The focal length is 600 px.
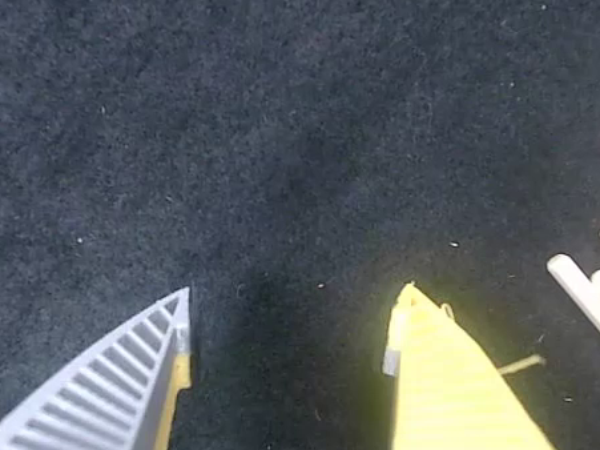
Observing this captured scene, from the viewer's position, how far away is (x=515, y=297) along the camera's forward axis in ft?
0.498

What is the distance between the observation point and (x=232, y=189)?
0.478 ft

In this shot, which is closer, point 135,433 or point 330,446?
point 135,433

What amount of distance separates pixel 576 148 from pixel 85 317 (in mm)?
126

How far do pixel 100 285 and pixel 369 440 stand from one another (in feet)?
0.244

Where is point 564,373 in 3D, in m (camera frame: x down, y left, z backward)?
(0.036, -0.064, -0.152)

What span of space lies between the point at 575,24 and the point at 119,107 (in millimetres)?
113

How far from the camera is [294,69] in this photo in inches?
5.79

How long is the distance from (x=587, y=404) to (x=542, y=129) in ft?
0.221

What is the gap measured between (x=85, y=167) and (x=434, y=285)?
0.089 m

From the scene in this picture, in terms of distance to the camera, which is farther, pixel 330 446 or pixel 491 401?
pixel 330 446

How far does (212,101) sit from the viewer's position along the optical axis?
0.145 meters

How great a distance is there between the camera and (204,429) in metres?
0.144

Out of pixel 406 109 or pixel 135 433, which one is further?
pixel 406 109

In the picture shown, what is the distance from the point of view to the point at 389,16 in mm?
150

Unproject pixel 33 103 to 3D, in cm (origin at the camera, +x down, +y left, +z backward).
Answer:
(-2.9, 6.3, -14.1)

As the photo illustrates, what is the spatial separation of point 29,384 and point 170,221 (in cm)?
5.1

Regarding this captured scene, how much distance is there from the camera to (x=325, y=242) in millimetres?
148

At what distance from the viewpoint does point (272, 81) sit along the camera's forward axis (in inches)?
5.77

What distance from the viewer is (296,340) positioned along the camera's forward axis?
0.147 metres

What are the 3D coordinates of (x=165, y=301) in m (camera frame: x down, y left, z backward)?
(0.015, 0.027, -0.121)
